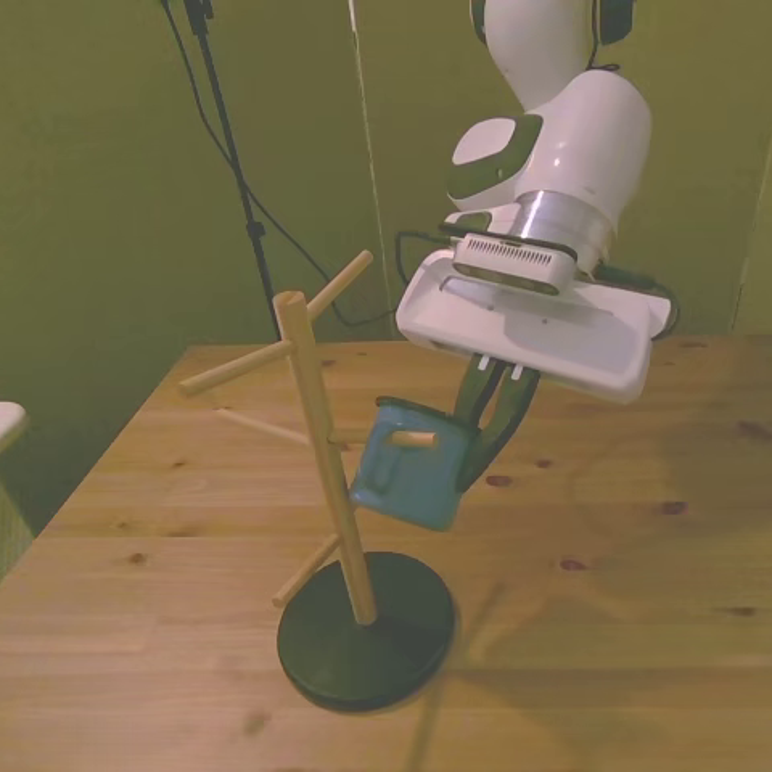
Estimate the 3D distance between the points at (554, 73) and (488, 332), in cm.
34.2
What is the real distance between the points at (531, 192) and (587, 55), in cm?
26.9
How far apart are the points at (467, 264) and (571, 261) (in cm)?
8.4
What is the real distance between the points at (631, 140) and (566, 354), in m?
0.182
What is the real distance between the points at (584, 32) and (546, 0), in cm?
5.1
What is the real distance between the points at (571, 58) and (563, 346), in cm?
36.2
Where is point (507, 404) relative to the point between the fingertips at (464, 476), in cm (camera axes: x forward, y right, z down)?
-0.3, 3.1, -5.3
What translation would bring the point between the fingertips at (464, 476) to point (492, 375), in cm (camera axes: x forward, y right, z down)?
1.1, 2.1, -7.4
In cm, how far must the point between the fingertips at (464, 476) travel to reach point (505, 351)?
9.7
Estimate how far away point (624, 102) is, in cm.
48.9
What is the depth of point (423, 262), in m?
0.505
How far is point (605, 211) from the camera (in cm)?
47.3
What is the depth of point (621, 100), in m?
0.488
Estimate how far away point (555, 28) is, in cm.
62.5
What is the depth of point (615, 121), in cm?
48.1
